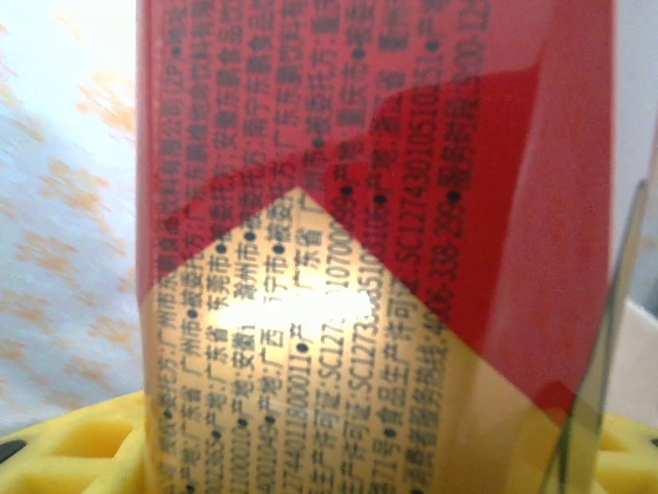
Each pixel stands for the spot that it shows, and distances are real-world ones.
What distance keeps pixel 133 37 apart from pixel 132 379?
430 millimetres

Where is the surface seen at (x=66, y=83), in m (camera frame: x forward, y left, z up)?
(0.282, 0.189, 0.113)

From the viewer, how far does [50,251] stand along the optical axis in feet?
1.252

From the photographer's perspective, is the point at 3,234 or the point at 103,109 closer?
the point at 103,109

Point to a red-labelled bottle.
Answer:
(350,247)

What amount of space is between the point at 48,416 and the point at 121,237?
391 millimetres

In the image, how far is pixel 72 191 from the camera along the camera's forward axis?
34.0cm

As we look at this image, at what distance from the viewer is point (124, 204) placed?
351 mm

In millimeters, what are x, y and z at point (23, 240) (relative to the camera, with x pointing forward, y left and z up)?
(372, 290, 3)

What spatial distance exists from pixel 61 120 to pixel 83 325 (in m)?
0.254

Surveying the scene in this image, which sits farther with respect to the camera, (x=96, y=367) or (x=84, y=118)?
(x=96, y=367)

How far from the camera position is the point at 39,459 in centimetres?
5.7

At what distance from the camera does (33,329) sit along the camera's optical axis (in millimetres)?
455

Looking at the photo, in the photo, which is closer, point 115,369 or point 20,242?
point 20,242

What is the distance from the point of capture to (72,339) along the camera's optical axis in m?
0.469

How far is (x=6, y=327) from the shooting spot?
1.476ft

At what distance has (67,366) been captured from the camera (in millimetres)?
503
